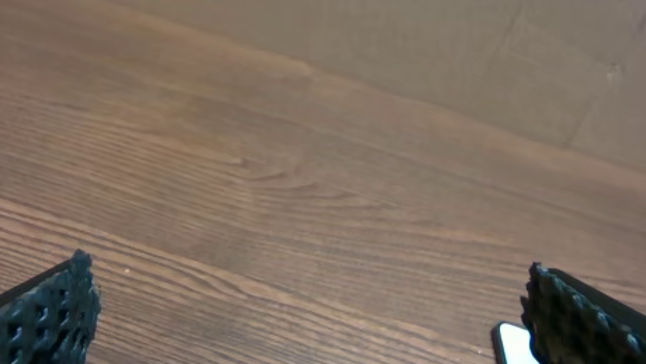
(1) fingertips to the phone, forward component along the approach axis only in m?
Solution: 0.131
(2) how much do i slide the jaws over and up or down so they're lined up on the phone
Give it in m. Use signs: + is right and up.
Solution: (0.132, -0.193)
